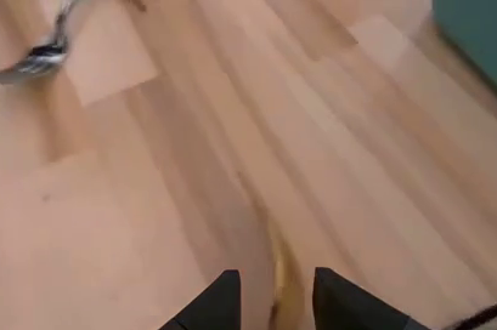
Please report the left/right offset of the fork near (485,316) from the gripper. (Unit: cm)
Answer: right: 7.2 cm
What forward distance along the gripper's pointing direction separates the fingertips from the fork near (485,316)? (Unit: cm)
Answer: 1.6 cm
